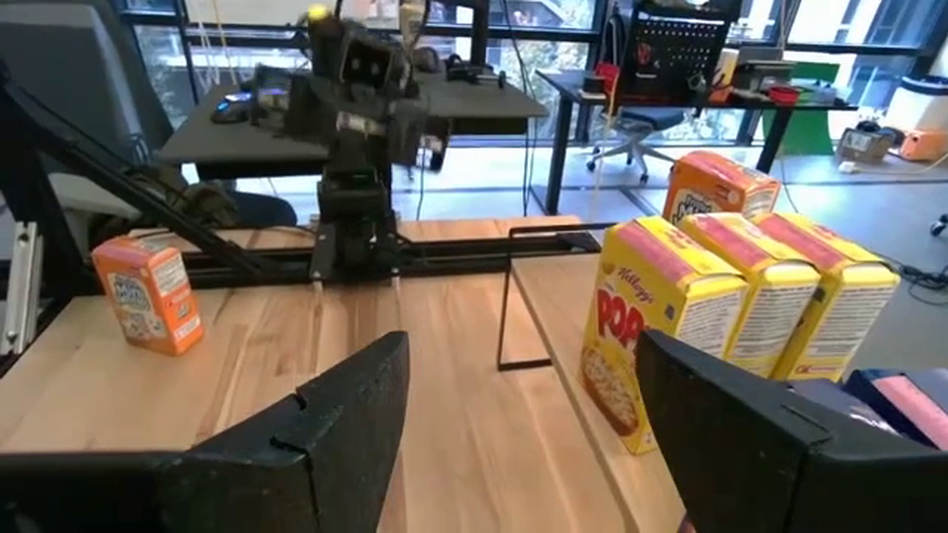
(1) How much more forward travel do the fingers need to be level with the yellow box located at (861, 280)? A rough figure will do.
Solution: Approx. 14 centimetres
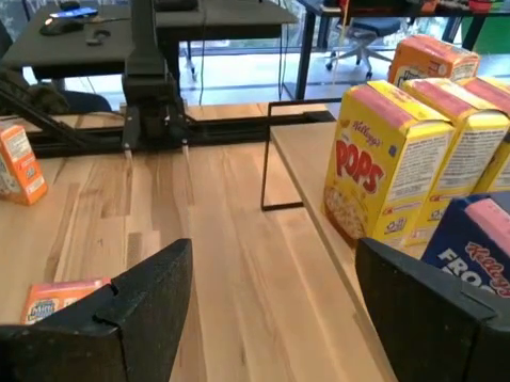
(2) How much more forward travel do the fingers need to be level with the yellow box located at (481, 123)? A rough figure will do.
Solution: Approx. 13 centimetres
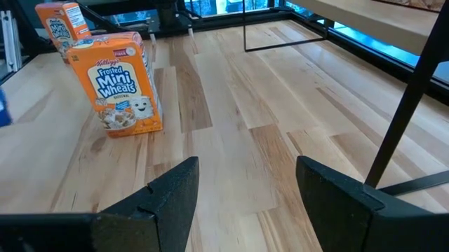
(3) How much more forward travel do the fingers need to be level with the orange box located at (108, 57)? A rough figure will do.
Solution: Approx. 16 centimetres
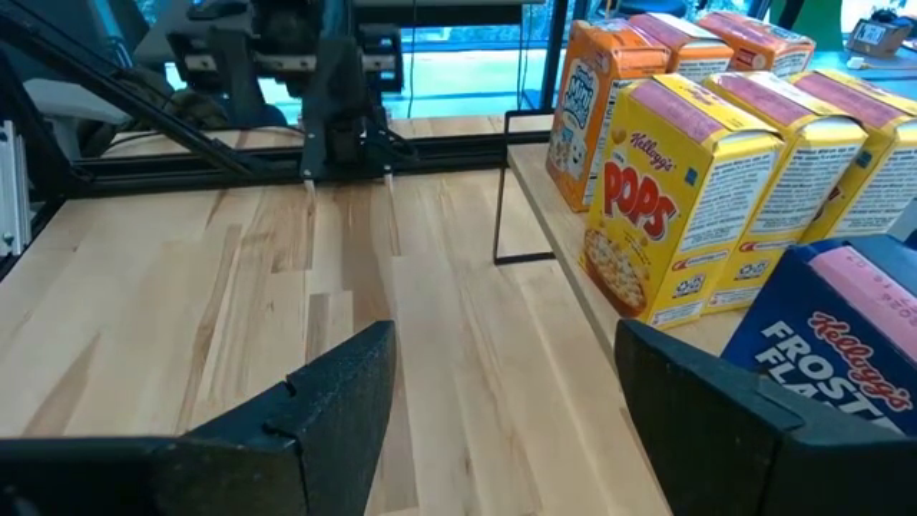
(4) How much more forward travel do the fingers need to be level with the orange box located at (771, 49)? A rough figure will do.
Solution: Approx. 24 centimetres
